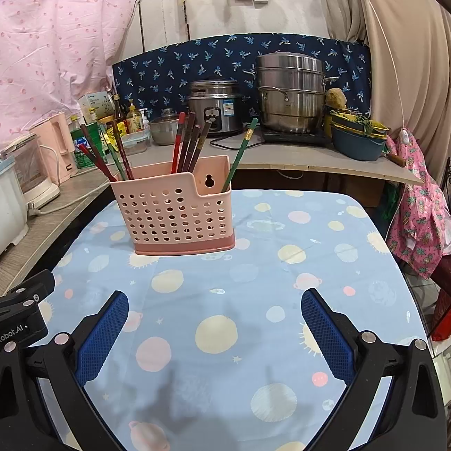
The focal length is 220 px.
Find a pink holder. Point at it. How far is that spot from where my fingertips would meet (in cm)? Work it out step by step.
Where the fingertips would meet: pixel (217, 292), depth ≈ 12.9 cm
Pink holder: pixel (180, 213), depth ≈ 32.0 cm
Forward = object depth - fingertip depth = 32.0 - 12.9 = 19.1 cm
Right of the fingertips ≈ -5.4 cm
Down from the fingertips ≈ -6.5 cm
Straight-line distance = √(forward² + right² + down²) = √(19.1² + (-5.4)² + (-6.5)²) = 20.9 cm
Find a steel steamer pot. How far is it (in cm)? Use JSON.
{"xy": [290, 80], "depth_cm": 57.7}
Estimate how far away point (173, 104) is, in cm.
104.9
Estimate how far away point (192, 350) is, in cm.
22.9
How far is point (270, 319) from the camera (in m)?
0.25
